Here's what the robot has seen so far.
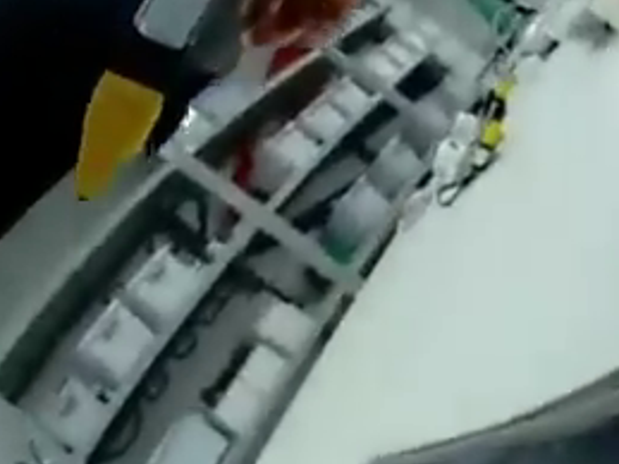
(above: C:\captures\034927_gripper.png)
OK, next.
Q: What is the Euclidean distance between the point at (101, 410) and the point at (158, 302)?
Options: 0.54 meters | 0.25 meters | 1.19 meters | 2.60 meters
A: 0.54 meters
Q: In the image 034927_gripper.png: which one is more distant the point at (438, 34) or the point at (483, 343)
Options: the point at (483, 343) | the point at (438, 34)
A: the point at (438, 34)
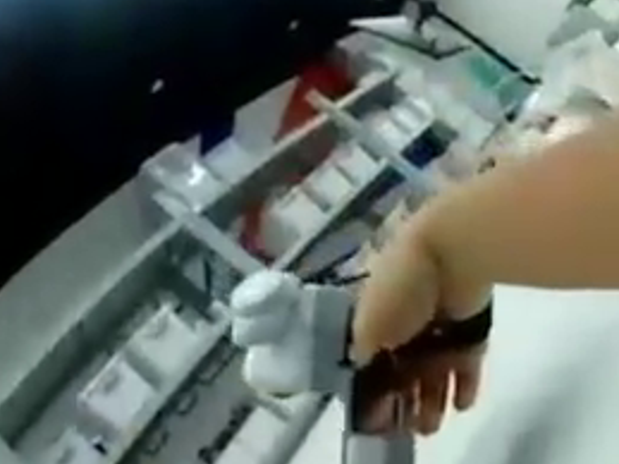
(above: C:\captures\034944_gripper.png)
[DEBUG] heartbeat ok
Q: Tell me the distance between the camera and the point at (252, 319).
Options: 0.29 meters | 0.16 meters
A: 0.29 meters
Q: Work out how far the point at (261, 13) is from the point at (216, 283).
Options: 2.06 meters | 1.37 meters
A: 2.06 meters
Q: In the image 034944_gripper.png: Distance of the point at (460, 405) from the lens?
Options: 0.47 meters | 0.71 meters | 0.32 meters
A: 0.32 meters
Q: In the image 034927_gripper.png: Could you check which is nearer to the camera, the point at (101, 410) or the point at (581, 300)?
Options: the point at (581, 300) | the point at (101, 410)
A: the point at (581, 300)
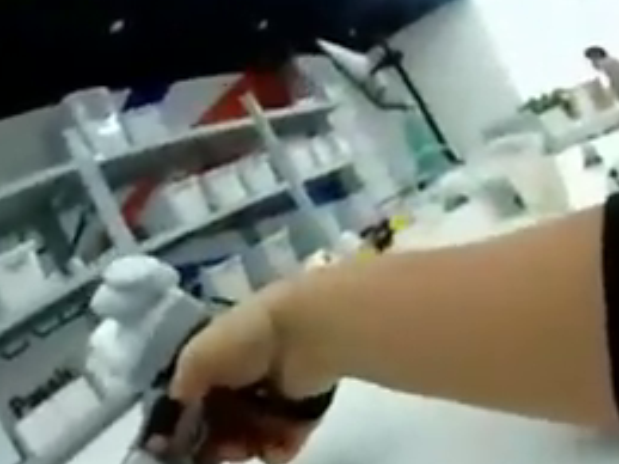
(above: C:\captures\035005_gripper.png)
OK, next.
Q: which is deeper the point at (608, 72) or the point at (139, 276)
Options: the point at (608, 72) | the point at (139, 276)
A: the point at (608, 72)
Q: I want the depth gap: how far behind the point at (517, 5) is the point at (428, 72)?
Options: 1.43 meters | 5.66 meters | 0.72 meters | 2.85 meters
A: 0.72 meters
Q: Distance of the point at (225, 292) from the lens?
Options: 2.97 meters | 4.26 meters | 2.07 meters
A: 2.97 meters
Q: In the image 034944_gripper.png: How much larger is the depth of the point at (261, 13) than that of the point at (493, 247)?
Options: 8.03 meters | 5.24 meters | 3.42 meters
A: 3.42 meters
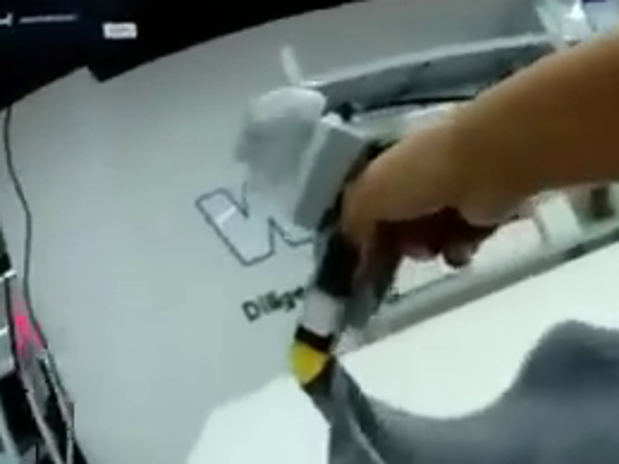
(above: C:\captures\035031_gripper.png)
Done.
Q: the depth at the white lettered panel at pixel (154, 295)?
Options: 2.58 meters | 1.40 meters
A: 2.58 meters
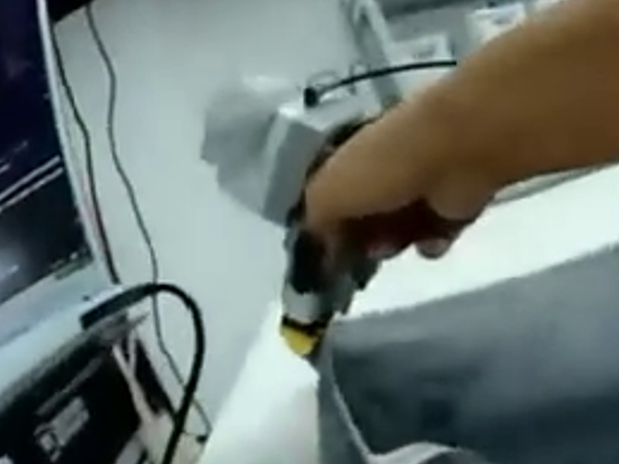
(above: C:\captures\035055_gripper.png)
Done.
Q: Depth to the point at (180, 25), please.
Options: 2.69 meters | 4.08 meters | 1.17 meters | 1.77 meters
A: 2.69 meters
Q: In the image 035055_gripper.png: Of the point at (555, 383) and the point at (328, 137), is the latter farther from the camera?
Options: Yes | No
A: Yes
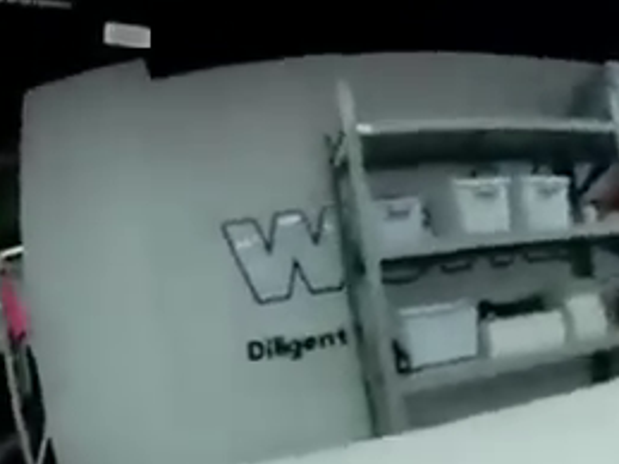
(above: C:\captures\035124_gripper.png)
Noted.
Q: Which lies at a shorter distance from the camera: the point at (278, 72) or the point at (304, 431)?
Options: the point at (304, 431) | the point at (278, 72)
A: the point at (304, 431)
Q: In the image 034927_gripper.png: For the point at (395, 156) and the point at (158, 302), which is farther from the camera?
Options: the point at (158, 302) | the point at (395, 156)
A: the point at (395, 156)
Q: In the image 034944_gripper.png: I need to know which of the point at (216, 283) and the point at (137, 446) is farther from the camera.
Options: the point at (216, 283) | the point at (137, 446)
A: the point at (216, 283)
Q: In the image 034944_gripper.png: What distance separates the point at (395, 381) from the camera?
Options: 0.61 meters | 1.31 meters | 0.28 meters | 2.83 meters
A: 0.28 meters
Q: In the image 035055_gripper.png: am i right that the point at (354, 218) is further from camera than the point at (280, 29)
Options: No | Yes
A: No
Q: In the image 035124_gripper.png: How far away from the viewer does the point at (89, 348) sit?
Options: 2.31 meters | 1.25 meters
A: 2.31 meters
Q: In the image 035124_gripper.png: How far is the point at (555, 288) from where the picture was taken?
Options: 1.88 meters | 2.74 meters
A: 2.74 meters
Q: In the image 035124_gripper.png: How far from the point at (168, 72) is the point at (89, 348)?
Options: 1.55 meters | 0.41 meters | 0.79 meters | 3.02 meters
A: 1.55 meters
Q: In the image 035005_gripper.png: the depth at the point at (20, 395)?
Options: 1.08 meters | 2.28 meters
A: 2.28 meters
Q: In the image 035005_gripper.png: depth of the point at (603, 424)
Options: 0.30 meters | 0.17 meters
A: 0.17 meters
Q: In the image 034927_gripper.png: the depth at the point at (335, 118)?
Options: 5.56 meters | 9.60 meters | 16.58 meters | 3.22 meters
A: 3.22 meters
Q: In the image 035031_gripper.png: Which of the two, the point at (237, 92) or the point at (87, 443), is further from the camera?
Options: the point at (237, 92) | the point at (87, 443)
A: the point at (237, 92)
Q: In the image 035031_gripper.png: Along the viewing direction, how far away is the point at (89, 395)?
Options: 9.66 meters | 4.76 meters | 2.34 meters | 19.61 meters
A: 2.34 meters
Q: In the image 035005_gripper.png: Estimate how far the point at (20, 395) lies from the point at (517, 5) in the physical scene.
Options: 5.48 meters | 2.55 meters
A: 5.48 meters
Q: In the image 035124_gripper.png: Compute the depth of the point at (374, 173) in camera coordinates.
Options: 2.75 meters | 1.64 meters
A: 2.75 meters
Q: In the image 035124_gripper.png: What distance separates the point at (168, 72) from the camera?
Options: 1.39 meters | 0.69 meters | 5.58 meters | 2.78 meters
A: 2.78 meters
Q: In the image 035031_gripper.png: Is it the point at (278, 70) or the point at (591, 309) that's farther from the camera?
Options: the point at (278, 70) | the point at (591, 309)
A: the point at (278, 70)
